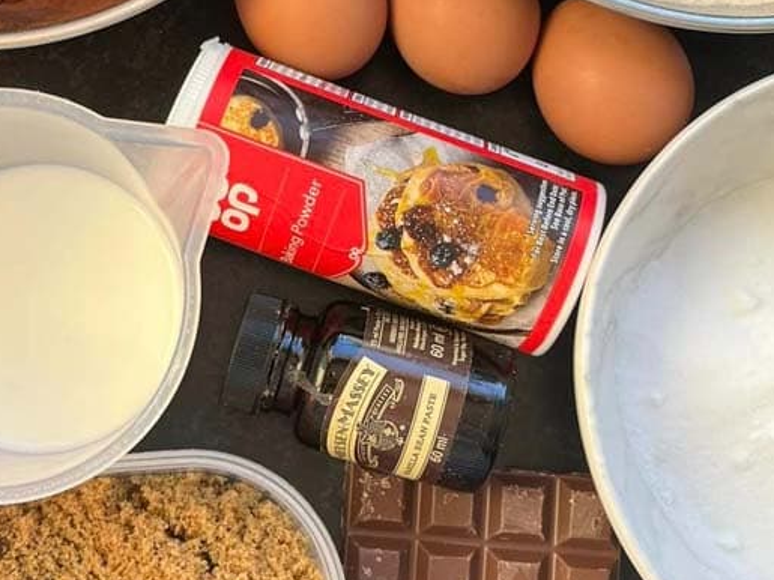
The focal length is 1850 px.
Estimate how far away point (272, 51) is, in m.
0.62
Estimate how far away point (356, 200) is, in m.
0.60
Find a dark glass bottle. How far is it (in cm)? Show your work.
Location: (376, 385)
Endpoints: (235, 346), (502, 421)
Size in pixels = √((502 − 235)² + (421 − 346)²) = 277 px
Physical size ≈ 9.1 cm
Distance = focal length × physical size / size in pixels = 1850 × 9.1 / 277 = 60.8 cm
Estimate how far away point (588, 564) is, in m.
0.63
